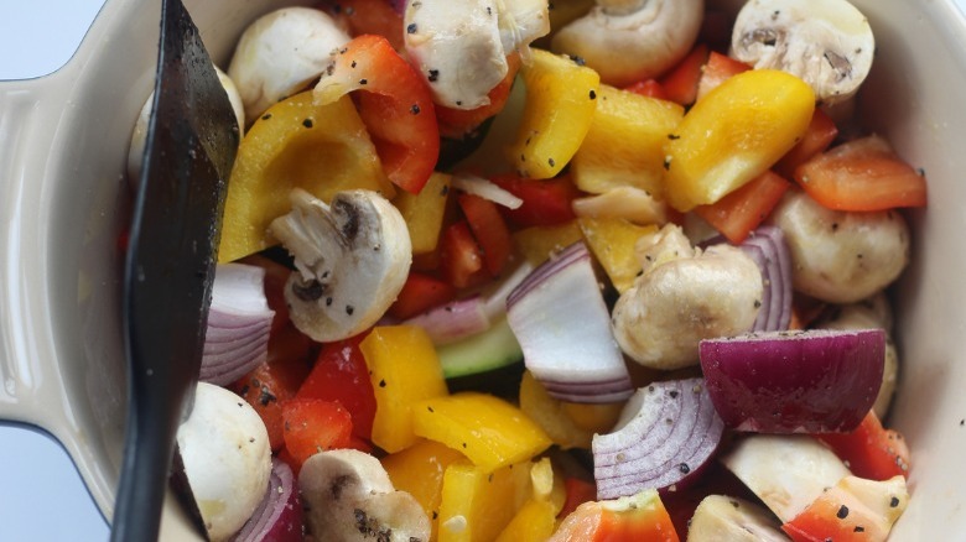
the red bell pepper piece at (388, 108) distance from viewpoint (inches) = 15.5
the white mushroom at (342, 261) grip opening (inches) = 1.5
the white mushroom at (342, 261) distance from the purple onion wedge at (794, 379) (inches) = 4.6
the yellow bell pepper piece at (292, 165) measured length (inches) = 2.0
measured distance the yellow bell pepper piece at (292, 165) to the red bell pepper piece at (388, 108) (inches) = 1.2
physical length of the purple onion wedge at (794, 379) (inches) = 1.7
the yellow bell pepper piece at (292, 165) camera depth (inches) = 15.8
